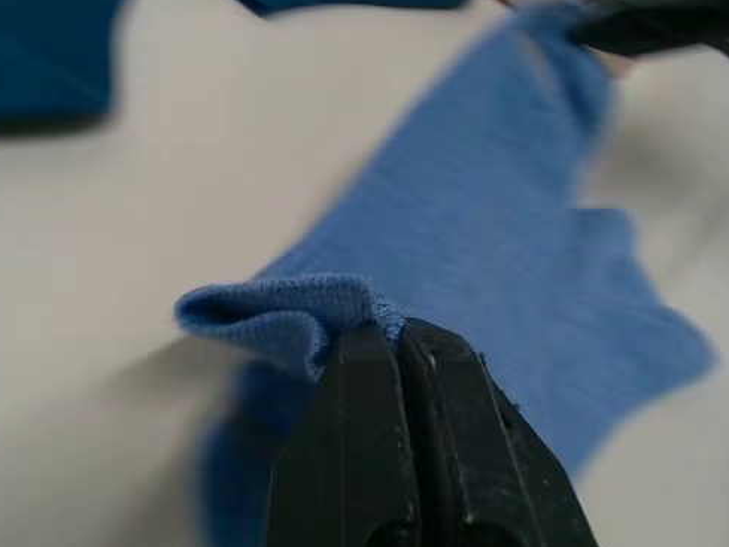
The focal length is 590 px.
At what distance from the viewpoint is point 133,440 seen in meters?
0.122

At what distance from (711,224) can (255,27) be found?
249 millimetres

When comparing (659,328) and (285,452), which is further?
(659,328)

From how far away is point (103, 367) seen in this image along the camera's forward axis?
0.129m

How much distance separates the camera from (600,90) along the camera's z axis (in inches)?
9.77

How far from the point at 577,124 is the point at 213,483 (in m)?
0.198

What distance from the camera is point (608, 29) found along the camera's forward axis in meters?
0.201

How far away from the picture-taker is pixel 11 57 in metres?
0.164

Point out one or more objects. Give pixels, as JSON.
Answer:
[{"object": "light blue sock", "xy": [456, 249]}]

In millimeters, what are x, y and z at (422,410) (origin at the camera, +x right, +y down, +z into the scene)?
(7, 17, 72)

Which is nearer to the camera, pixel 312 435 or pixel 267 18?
pixel 312 435

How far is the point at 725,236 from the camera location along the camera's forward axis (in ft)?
1.024

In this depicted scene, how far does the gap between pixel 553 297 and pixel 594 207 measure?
61mm

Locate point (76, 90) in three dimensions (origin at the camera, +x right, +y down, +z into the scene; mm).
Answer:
(-84, -53, 167)

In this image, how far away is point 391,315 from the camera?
0.094 metres

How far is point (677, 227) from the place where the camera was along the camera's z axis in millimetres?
294

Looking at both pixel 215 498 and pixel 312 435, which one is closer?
pixel 312 435

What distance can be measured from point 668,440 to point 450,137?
0.122 m
